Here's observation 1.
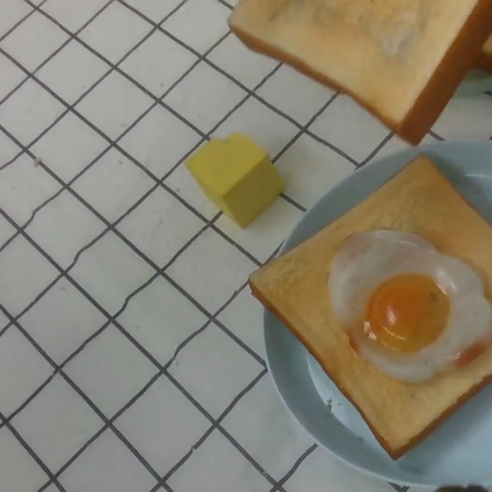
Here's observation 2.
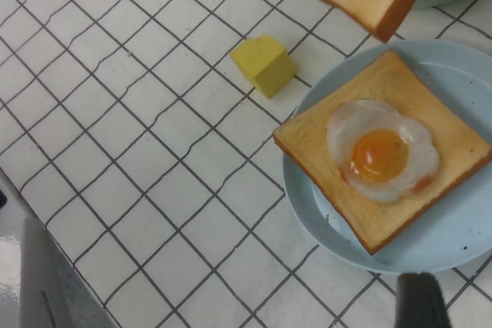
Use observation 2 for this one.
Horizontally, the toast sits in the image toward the right.
